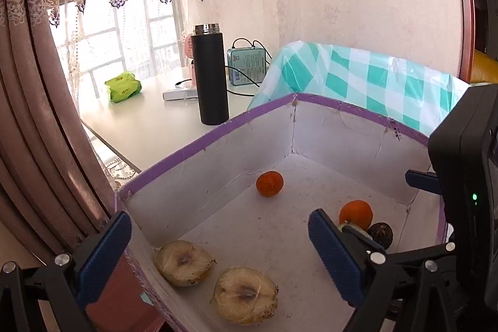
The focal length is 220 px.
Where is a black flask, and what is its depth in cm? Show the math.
Pixel: (208, 60)
Edge pixels: (195, 76), (225, 73)
Span in the image = sqrt((225 - 195)^2 + (76 - 73)^2) = 30 px
Actual span: about 6.2 cm
Distance = focal length * actual span / span in the image = 220 * 6.2 / 30 = 45.5 cm
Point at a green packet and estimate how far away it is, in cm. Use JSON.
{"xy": [122, 86], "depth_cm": 73.6}
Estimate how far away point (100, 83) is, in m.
0.972
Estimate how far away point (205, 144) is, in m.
0.261
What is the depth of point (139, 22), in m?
0.975
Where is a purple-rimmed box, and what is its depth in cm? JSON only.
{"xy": [336, 152], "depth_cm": 33.3}
